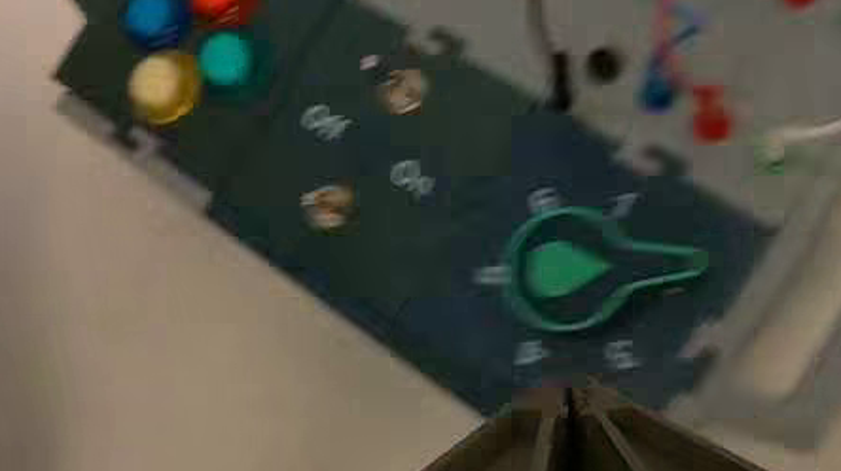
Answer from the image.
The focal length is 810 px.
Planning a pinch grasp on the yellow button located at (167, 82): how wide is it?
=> My estimate is 0.032m.
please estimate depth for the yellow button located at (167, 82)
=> 0.344m, roughly.
